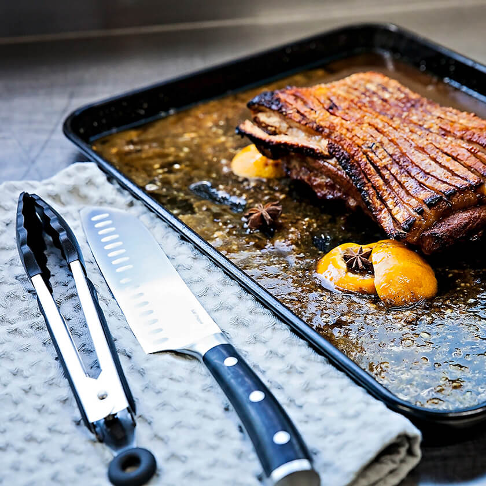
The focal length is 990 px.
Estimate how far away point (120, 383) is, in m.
0.619
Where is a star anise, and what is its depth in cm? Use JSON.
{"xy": [263, 215], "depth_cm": 78.8}
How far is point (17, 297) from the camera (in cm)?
70.8
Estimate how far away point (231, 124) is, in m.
0.938
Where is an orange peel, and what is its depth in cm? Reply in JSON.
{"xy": [256, 164], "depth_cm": 86.2}
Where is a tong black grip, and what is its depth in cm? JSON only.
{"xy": [30, 238], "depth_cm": 73.0}
